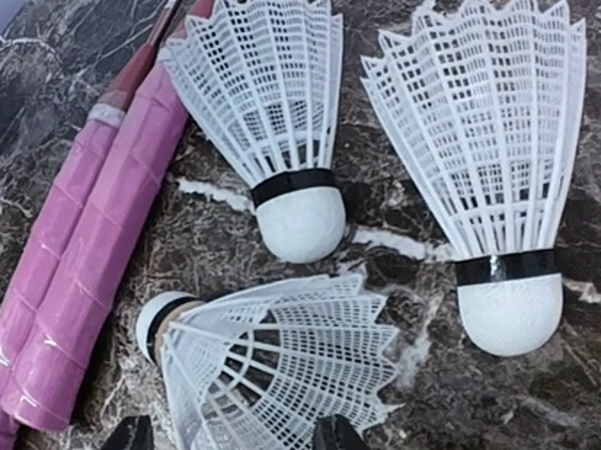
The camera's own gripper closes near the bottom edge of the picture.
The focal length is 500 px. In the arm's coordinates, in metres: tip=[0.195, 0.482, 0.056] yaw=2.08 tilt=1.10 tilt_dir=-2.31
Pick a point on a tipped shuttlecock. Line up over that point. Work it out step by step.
Tipped shuttlecock: pixel (272, 373)
Spot straight below the gripper: (320, 442)
Error right in the image ≈ -0.013 m
Error up in the image ≈ 0.021 m
Image right, in the arm's axes = (cos(yaw), sin(yaw)) = (cos(2.08), sin(2.08)) = (-0.487, 0.873)
Image up, in the arm's axes = (-sin(yaw), cos(yaw)) = (-0.873, -0.487)
Move = error right × image right + error up × image up = -0.013 × (-0.487, 0.873) + 0.021 × (-0.873, -0.487) = (-0.012, -0.022) m
Target = tip + move = (0.195, 0.482) + (-0.012, -0.022) = (0.183, 0.460) m
Length of the move = √((-0.012)² + (-0.022)²) = 0.025 m
Lined up to begin with (within 0.02 m)? 0.025 ≥ 0.02, so no
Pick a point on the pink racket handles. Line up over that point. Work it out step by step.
Pink racket handles: pixel (85, 255)
Spot straight below the gripper: (320, 442)
Error right in the image ≈ -0.081 m
Error up in the image ≈ 0.069 m
Image right, in the arm's axes = (cos(yaw), sin(yaw)) = (cos(2.08), sin(2.08)) = (-0.487, 0.873)
Image up, in the arm's axes = (-sin(yaw), cos(yaw)) = (-0.873, -0.487)
Move = error right × image right + error up × image up = -0.081 × (-0.487, 0.873) + 0.069 × (-0.873, -0.487) = (-0.021, -0.104) m
Target = tip + move = (0.195, 0.482) + (-0.021, -0.104) = (0.174, 0.378) m
Length of the move = √((-0.021)² + (-0.104)²) = 0.106 m
Lined up to begin with (within 0.02 m)? 0.106 ≥ 0.02, so no
